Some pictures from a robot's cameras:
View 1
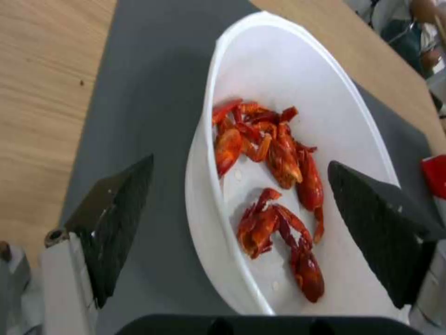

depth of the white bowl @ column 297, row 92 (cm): 27.9
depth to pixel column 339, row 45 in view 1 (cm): 57.7
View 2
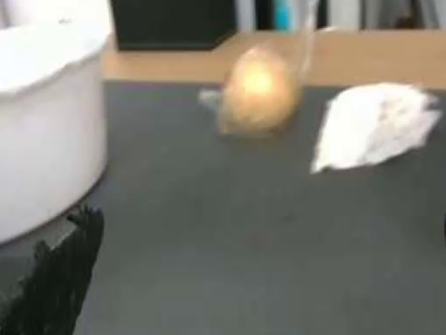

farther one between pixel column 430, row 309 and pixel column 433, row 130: pixel column 433, row 130
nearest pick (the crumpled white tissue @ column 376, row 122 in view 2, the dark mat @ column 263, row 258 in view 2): dark mat
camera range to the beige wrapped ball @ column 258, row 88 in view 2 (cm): 43.1
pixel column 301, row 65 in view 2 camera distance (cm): 61.9
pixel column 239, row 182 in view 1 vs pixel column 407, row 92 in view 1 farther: pixel column 407, row 92 in view 1
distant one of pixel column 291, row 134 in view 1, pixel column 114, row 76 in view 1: pixel column 291, row 134 in view 1
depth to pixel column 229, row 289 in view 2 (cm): 27.4
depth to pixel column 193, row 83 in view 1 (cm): 28.6
